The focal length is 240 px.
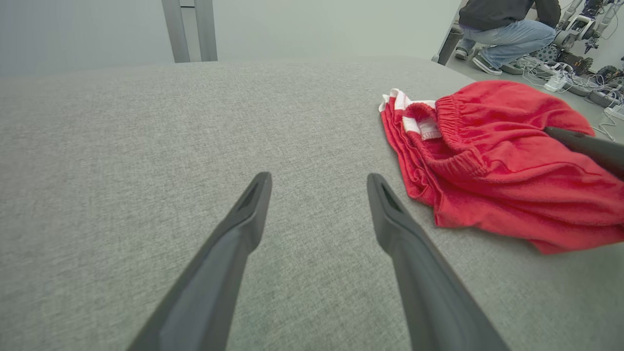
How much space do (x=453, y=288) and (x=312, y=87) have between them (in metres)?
0.260

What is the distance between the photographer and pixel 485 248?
160 mm

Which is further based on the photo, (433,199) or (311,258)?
(433,199)

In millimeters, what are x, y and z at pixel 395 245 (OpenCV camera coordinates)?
(27, 25, 77)

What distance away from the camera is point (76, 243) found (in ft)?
0.369

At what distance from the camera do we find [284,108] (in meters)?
0.233

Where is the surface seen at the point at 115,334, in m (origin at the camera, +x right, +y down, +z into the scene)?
(-0.080, 0.068, 0.092)

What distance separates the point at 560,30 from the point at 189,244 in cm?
372.4

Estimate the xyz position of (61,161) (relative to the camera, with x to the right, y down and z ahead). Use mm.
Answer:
(-160, -4, 145)

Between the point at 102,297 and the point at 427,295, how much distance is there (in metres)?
0.130

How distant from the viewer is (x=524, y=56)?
2.093m

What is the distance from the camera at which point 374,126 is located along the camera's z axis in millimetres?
238

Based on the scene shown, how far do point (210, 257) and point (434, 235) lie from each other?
14.5 cm

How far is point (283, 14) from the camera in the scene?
0.598m

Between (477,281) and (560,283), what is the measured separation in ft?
0.241

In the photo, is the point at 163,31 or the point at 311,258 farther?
the point at 163,31

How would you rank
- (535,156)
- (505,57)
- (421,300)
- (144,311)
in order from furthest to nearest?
(505,57) > (535,156) > (144,311) > (421,300)

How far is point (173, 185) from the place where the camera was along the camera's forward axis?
146 mm

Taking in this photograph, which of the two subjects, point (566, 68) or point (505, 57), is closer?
point (505, 57)

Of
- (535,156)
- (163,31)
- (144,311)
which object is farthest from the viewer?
(163,31)

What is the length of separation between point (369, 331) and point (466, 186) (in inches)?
4.68

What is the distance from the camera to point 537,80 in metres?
2.007

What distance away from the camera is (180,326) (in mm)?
53
